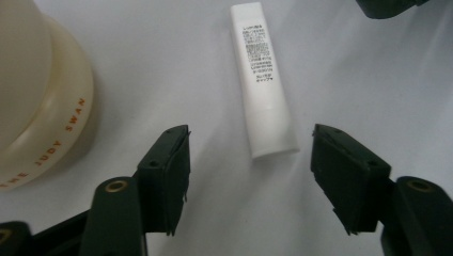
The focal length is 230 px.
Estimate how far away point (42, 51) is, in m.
0.093
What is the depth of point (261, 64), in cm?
12.3
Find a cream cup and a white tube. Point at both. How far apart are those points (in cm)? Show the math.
Cream cup: pixel (37, 90), depth ≈ 9.4 cm
White tube: pixel (264, 80), depth ≈ 12.0 cm
Offset in the image plane ≈ 9.7 cm
Depth offset = 12.0 − 9.4 = 2.6 cm
Total distance = √(offset in the image plane² + depth offset²) = √(9.7² + 2.6²) = 10.0 cm
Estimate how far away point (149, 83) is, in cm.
14.2
